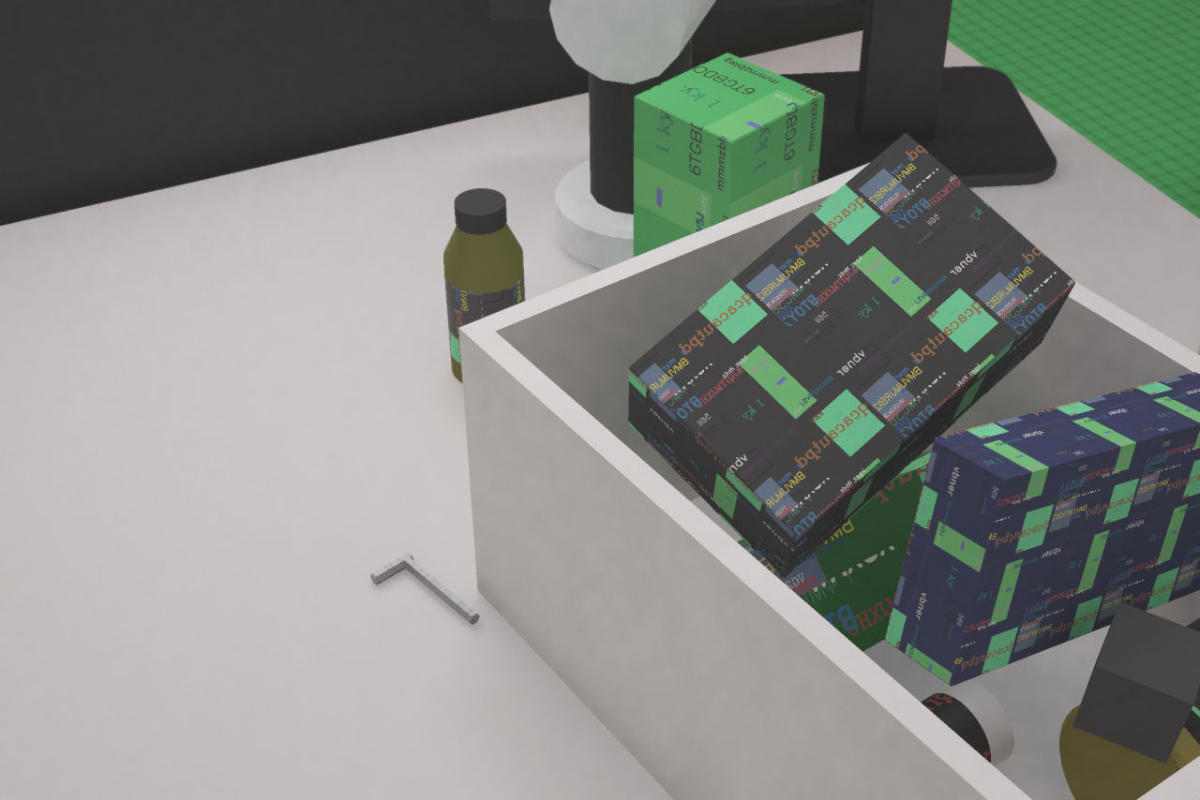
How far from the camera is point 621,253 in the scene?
1117mm

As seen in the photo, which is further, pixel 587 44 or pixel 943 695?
pixel 587 44

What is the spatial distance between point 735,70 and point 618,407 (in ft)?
0.713

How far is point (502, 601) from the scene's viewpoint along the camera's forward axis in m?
0.874

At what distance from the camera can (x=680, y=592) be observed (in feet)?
2.315

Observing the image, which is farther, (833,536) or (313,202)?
(313,202)

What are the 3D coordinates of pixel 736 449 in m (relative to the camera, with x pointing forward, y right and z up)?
(0.713, 0.057, -0.021)

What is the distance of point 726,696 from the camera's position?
2.315 ft

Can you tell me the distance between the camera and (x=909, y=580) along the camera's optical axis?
675mm

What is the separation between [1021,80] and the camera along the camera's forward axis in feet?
8.840

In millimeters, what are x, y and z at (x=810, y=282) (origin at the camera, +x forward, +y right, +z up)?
(741, 92, 51)

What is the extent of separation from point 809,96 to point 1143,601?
34.0 cm

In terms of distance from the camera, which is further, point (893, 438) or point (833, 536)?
point (833, 536)

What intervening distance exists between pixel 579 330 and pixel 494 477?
0.270 ft

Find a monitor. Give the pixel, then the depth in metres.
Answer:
[906, 96], 1.227 metres

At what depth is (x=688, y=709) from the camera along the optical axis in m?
0.740

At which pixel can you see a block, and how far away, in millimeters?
(1142, 683), 669 millimeters

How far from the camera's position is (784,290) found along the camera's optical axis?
2.428ft

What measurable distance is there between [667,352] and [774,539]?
0.301ft
